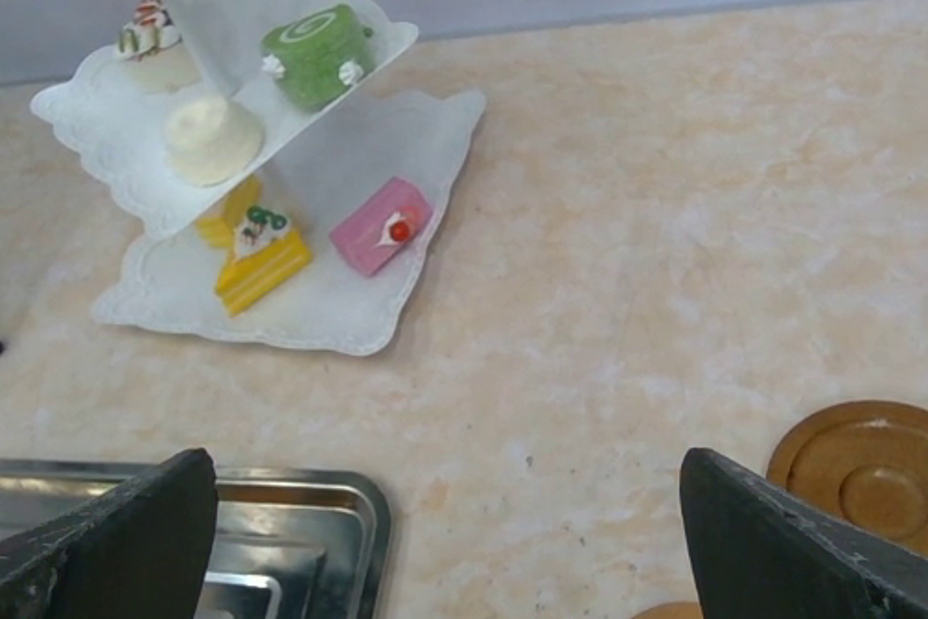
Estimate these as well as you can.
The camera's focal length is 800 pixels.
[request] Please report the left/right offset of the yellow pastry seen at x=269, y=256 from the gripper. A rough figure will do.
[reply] Close to 13 centimeters to the left.
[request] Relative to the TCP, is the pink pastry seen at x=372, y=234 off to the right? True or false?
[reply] False
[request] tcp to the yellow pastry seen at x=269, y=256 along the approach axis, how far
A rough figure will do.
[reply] Around 33 centimeters forward.
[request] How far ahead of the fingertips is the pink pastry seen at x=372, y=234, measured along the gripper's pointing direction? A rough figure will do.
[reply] 33 centimeters forward.
